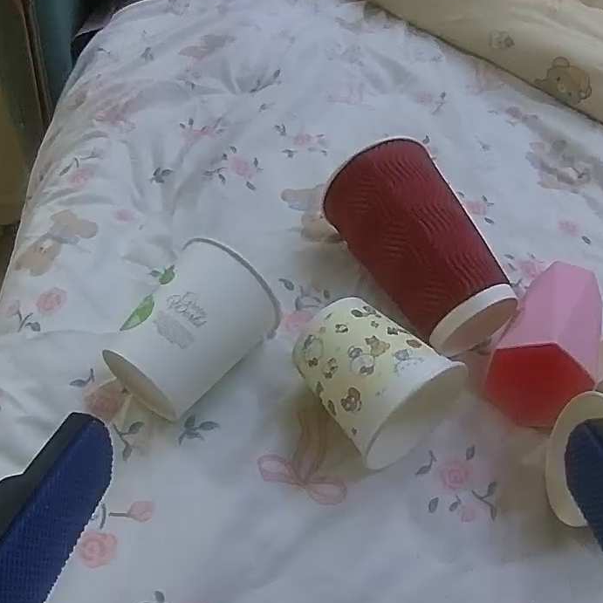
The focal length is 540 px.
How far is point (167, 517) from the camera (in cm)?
23.3
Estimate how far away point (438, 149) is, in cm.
48.3
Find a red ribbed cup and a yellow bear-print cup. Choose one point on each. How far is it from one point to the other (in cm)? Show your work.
Red ribbed cup: pixel (388, 201), depth ≈ 32.3 cm
Yellow bear-print cup: pixel (369, 370), depth ≈ 24.6 cm
Gap in the image plane ≈ 8.9 cm
Depth gap = 32.3 - 24.6 = 7.7 cm
Straight-line distance = sqrt(gap in the image plane^2 + depth gap^2) = sqrt(8.9^2 + 7.7^2) = 11.8 cm
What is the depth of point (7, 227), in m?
0.959
